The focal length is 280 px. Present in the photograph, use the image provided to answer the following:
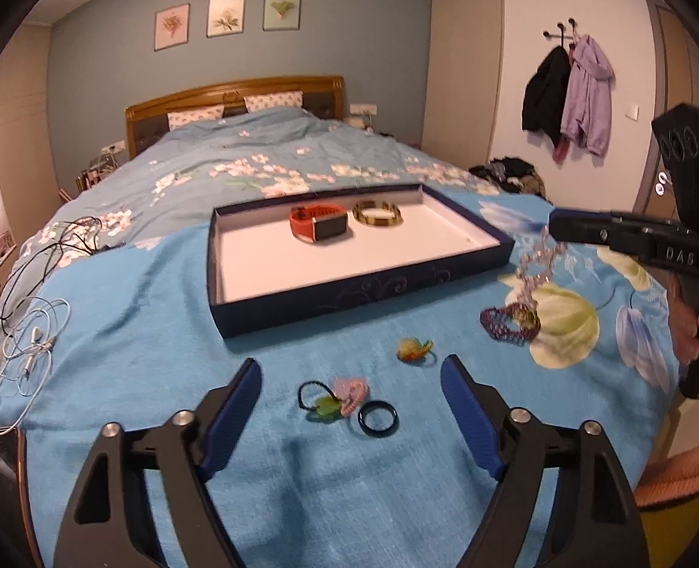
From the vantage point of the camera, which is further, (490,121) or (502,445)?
(490,121)

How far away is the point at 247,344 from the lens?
0.605ft

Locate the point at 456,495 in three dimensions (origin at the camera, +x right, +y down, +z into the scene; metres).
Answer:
(0.055, 0.109, 0.106)

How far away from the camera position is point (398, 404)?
15.3 cm

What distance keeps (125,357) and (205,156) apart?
0.90m

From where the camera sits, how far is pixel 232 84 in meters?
1.60

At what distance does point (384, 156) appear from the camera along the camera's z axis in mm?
1053

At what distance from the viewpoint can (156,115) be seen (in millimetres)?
1458

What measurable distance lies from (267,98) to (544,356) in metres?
2.17

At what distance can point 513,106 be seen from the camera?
4.561 ft

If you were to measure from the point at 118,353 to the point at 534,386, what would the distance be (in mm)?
314

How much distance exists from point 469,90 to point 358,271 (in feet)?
7.57

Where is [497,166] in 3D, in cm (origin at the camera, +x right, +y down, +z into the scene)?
(94.2, -74.9, 149.7)

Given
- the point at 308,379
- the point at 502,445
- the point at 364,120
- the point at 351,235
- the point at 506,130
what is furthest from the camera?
the point at 364,120

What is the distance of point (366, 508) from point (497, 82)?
230.6 cm

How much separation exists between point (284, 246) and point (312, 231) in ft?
0.11

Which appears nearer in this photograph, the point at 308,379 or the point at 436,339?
the point at 308,379

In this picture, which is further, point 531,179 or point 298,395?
point 531,179

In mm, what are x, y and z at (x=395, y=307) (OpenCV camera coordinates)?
(37, 19, 223)

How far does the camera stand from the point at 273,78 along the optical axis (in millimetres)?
1680

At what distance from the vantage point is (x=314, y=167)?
881 millimetres

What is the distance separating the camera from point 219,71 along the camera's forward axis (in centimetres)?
152.9

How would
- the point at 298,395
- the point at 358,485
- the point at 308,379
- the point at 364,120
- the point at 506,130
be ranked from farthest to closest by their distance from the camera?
the point at 364,120
the point at 506,130
the point at 308,379
the point at 298,395
the point at 358,485
